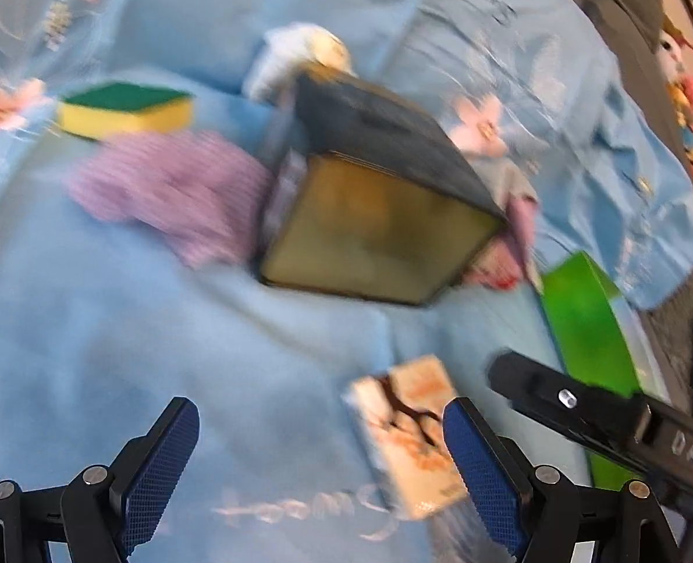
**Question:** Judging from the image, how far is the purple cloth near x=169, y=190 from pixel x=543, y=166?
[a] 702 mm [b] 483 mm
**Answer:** [b] 483 mm

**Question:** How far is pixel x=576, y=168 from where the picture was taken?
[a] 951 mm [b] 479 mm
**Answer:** [b] 479 mm

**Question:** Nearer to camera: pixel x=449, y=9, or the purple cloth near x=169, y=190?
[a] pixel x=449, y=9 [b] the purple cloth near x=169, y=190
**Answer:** [b] the purple cloth near x=169, y=190

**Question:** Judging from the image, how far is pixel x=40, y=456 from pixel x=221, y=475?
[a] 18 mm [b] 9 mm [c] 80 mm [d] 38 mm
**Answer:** [c] 80 mm

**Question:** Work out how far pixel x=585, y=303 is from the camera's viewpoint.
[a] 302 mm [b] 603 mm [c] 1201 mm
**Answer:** [a] 302 mm

